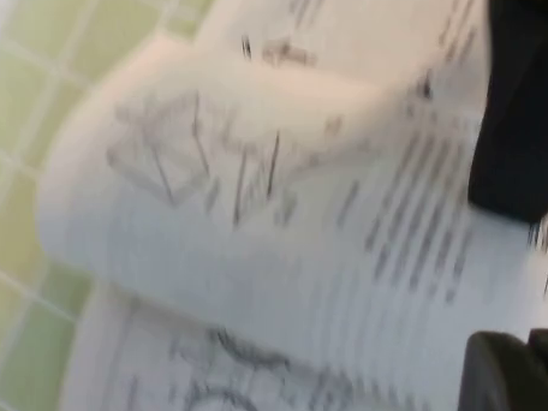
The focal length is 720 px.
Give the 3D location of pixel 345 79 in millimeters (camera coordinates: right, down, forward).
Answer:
(31, -54, 313)

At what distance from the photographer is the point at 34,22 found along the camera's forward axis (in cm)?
38.7

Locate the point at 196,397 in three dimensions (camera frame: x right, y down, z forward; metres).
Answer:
(-0.032, 0.079, 0.300)

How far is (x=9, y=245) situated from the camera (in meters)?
0.364

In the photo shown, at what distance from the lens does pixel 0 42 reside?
1.276 feet

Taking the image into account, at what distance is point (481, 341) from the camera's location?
0.357 feet

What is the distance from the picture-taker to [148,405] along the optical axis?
306mm

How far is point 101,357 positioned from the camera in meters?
0.319

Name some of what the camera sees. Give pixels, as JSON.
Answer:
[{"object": "curled page", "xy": [250, 194]}]

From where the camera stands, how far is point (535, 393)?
0.301 ft

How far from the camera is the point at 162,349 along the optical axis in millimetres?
309
